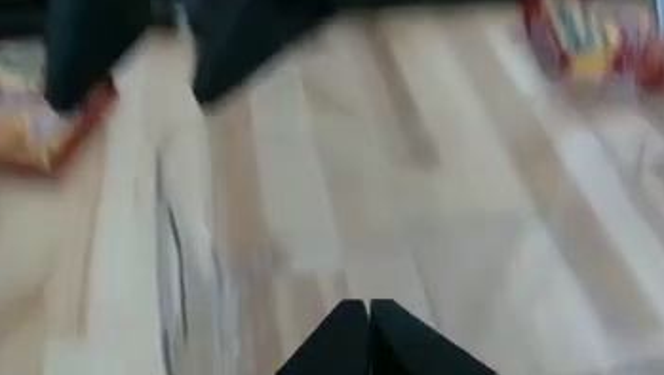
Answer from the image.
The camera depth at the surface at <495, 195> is 45.2 cm.
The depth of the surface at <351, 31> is 61.7 cm.
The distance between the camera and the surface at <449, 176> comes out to 46.4 cm.
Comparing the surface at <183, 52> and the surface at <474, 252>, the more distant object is the surface at <183, 52>.
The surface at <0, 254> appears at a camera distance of 39.1 cm.
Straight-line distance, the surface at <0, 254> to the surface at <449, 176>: 31.6 cm.
